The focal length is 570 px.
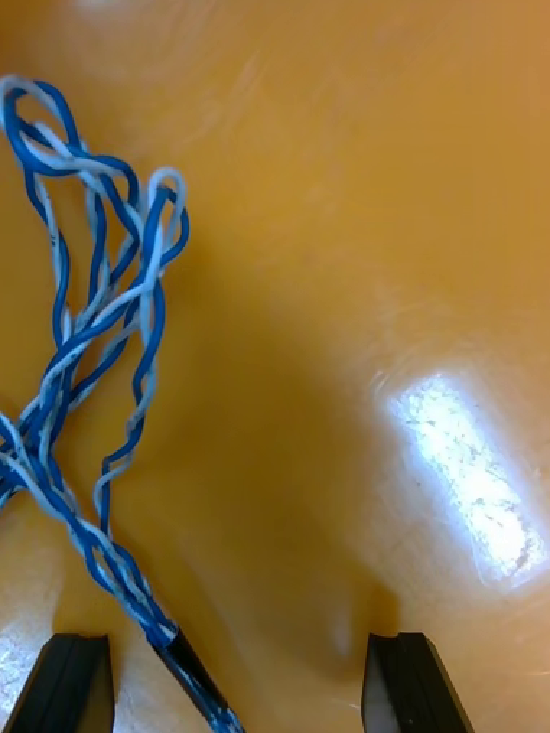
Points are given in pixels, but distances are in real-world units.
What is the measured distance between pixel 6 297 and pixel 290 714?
0.092 meters

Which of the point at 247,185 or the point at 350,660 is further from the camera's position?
the point at 350,660

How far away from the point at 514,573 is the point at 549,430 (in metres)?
0.028

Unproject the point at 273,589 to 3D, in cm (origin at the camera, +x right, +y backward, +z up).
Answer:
(0.0, -10.0, -3.9)

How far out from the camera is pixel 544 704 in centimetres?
11.6

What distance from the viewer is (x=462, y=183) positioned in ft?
0.280

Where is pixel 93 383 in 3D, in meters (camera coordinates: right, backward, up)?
(-0.027, -0.084, -0.003)

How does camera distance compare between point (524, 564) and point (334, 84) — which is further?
point (524, 564)

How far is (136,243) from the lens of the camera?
7.6 cm

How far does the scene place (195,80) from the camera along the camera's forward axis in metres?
0.077

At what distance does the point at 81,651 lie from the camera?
93mm

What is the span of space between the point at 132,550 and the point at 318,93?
3.01 inches

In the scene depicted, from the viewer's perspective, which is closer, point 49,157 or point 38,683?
point 49,157

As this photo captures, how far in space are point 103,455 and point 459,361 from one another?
59mm

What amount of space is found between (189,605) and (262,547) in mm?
17

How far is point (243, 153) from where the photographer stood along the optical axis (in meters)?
0.080

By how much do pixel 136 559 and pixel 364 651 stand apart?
0.047 m

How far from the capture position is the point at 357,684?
108 mm

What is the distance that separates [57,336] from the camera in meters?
0.080

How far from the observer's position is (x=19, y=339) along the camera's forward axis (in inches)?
3.25

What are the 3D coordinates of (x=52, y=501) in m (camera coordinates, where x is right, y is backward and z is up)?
(-0.033, -0.082, -0.020)
